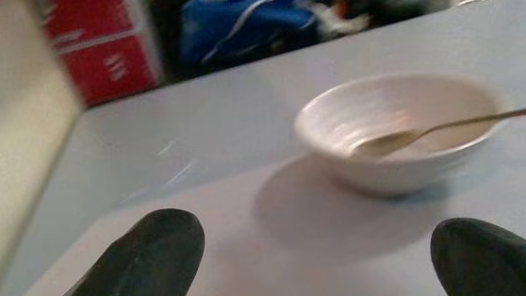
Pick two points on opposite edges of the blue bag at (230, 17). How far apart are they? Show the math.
Physical size ≈ 26.9 cm
Endpoints: (183, 27), (307, 2)
Apparent size = √((307 − 183)² + (27 − 2)²) = 126 px
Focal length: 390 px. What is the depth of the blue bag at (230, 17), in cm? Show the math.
Depth = focal length × physical size ÷ apparent size = 390 × 26.9 ÷ 126 = 83.3 cm
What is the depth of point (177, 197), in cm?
38.1
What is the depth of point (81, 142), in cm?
55.9
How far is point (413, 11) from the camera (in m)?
0.84
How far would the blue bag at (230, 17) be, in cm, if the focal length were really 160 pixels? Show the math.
Depth = focal length × physical size ÷ apparent size = 160 × 26.9 ÷ 126 = 34.2 cm
